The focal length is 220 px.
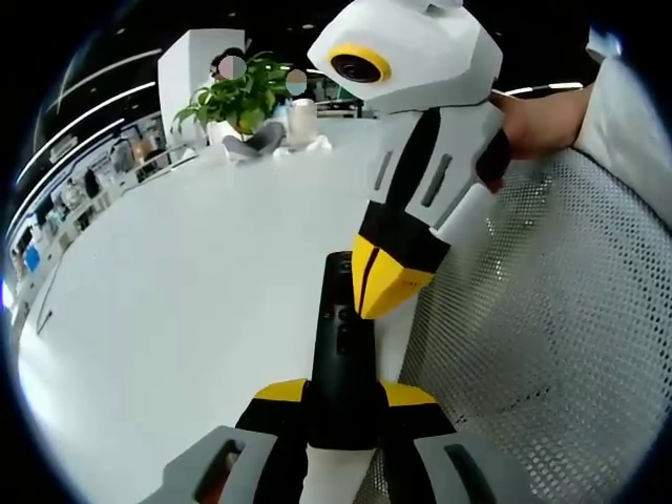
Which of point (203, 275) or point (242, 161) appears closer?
point (203, 275)

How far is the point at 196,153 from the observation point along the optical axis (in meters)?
0.689

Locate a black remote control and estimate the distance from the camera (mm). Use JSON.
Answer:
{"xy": [338, 345], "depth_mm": 124}

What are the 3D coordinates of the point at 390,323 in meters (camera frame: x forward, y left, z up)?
(0.158, -0.031, -0.040)

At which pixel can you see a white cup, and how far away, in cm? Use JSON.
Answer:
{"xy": [302, 119], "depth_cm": 47.4}

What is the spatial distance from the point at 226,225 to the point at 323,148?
382 millimetres

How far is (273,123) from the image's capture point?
50.4cm

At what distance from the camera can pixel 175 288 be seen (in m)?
0.182

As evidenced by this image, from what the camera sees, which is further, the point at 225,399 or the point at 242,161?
the point at 242,161

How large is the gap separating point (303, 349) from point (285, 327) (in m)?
0.024

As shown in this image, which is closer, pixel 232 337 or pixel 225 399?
pixel 225 399

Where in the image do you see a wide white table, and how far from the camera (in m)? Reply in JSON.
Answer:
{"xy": [190, 273], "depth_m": 0.197}

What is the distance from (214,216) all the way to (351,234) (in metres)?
0.211

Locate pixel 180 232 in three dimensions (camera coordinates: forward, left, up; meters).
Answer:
(0.258, 0.251, 0.056)

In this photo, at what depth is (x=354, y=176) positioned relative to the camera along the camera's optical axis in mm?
367

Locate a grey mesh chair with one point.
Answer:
[526,315]

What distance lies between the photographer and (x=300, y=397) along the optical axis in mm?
85

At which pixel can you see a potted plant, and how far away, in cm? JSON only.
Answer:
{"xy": [236, 95], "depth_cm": 39.4}

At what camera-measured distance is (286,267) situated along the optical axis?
0.666 ft

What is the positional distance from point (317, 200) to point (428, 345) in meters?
0.240

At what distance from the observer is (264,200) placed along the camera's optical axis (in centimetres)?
30.9

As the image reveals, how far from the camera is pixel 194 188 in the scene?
388 mm
